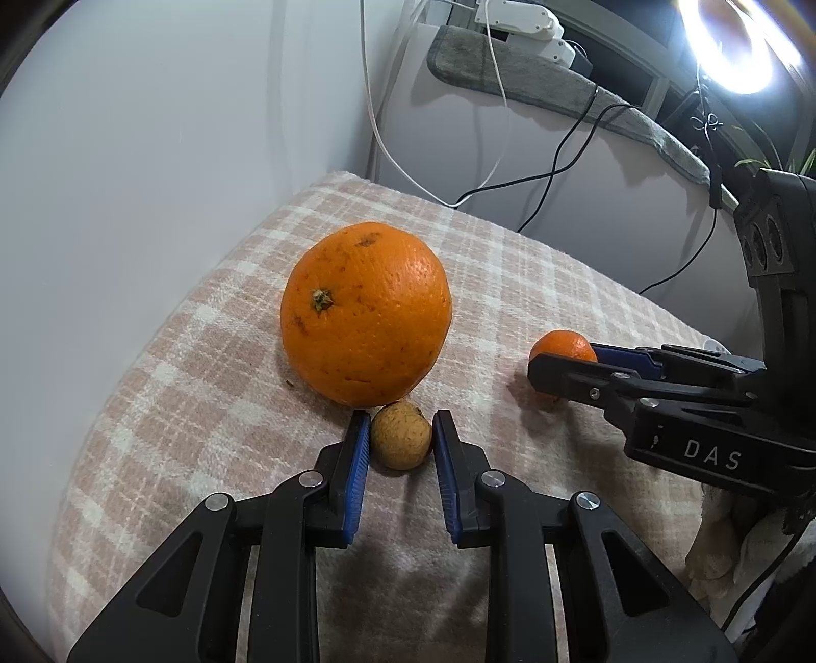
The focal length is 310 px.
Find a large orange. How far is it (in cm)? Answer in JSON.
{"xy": [366, 309], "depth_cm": 9.7}
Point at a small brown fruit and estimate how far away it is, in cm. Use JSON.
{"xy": [401, 431], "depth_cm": 10.9}
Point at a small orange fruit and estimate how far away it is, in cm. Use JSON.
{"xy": [559, 341], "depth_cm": 14.4}
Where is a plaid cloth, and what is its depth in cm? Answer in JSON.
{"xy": [210, 410], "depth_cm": 11.3}
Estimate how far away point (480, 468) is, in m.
0.085
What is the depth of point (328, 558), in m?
0.089
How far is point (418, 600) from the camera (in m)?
0.084
